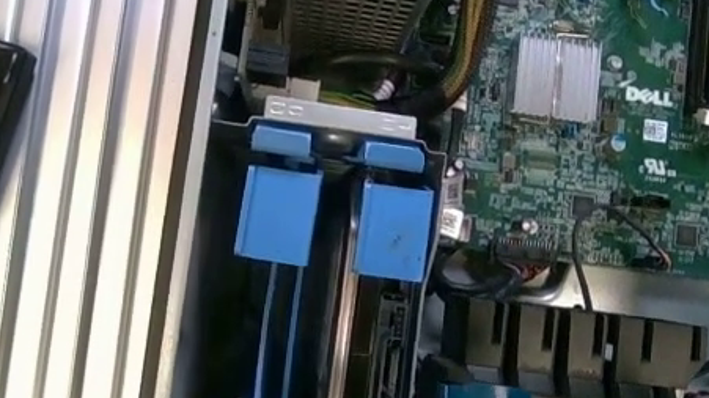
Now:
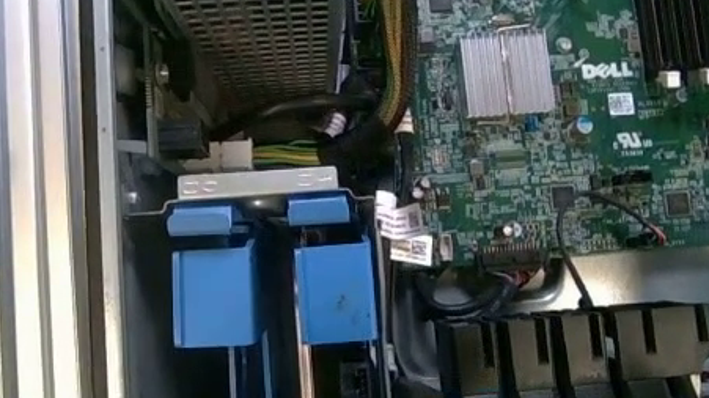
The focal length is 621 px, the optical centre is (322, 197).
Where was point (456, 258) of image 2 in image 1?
[471, 242]
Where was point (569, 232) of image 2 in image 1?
[581, 240]
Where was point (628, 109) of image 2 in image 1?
[660, 137]
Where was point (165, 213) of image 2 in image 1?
[249, 127]
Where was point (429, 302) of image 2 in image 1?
[439, 277]
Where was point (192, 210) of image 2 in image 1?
[275, 129]
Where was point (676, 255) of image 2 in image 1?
[674, 283]
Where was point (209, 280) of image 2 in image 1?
[279, 198]
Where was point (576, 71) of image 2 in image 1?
[620, 91]
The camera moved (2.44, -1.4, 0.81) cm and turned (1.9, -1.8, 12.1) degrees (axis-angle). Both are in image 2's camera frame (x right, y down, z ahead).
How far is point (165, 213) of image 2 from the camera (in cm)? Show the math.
Match in image 1: (249, 127)
Lens distortion: small
Without the rotation = (249, 127) rotated by (-1.9, 1.8, -12.1) degrees = (258, 163)
Parallax in x = 258 − 165 = 93 px
Pixels from centre = 258 − 322 = -64 px
Depth = (focal length × move right − pixels from centre × move ahead) ÷ parallax = (621 × 2.44 − (-64) × 0.81) ÷ 93 = (1515.24 − (-51.84)) ÷ 93 = 1567.08 ÷ 93 = 16.9 cm
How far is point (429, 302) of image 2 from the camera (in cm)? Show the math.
Match in image 1: (439, 277)
Lens distortion: small
Without the rotation = (439, 277) rotated by (-1.9, 1.8, -12.1) degrees = (476, 270)
Parallax in x = 476 − 429 = 47 px
Pixels from centre = 476 − 322 = 154 px
Depth = (focal length × move right − pixels from centre × move ahead) ÷ parallax = (621 × 2.44 − 154 × 0.81) ÷ 47 = (1515.24 − 124.74) ÷ 47 = 1390.5 ÷ 47 = 29.6 cm
